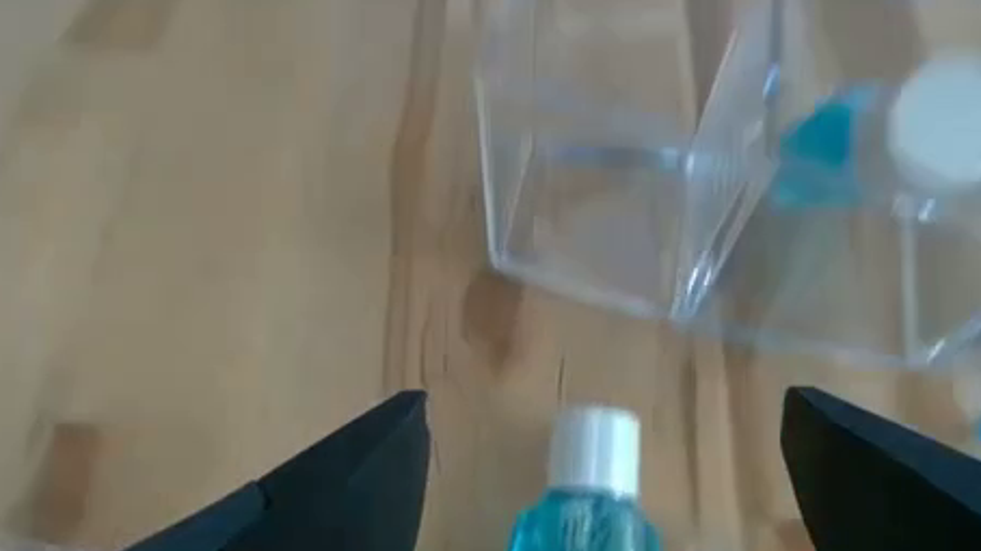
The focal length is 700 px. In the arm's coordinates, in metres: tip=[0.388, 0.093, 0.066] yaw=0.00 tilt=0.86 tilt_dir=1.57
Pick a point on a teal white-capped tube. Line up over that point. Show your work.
Teal white-capped tube: at (593, 532)
Spot straight below the gripper: (599, 484)
Error right in the picture ≈ -0.002 m
Error up in the picture ≈ -0.011 m
Picture right, in the arm's axes = (cos(yaw), sin(yaw)) = (cos(0.00), sin(0.00)) = (1.000, 0.000)
Picture up, in the arm's axes = (-sin(yaw), cos(yaw)) = (0.000, 1.000)
Move = error right × picture right + error up × picture up = -0.002 × (1.000, 0.000) + (-0.011) × (0.000, 1.000) = (-0.002, -0.011) m
New position = tip + move = (0.388, 0.093) + (-0.002, -0.011) = (0.386, 0.082) m
Distance to move = √((-0.002)² + (-0.011)²) = 0.011 m
Lined up to begin with (within 0.02 m)? 0.011 < 0.02, so yes
